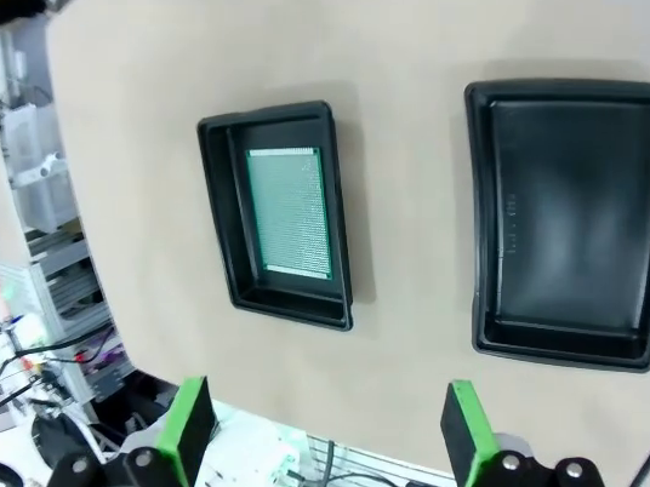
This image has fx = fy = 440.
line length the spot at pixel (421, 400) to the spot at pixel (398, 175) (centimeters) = 21
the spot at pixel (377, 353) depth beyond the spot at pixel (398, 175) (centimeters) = 7
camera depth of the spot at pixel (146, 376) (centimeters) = 243
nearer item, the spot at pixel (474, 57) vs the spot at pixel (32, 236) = spot at pixel (474, 57)
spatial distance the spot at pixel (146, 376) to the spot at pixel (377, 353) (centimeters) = 244
